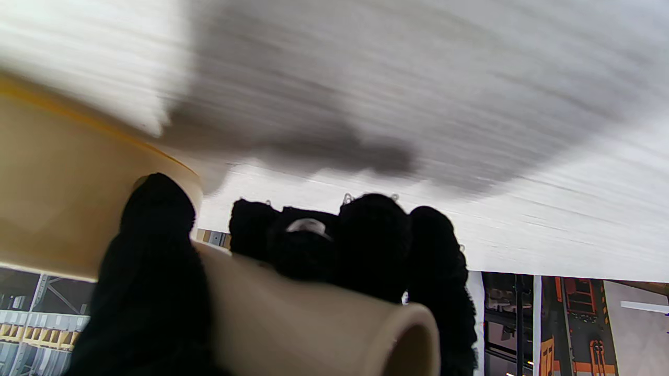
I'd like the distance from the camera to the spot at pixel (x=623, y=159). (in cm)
7.3

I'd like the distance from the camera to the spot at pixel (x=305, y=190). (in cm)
14.7

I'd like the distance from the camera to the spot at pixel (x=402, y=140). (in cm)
8.1

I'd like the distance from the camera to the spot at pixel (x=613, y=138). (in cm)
6.4

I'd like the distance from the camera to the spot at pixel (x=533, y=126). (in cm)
6.5

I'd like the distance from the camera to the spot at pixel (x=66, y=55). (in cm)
6.5

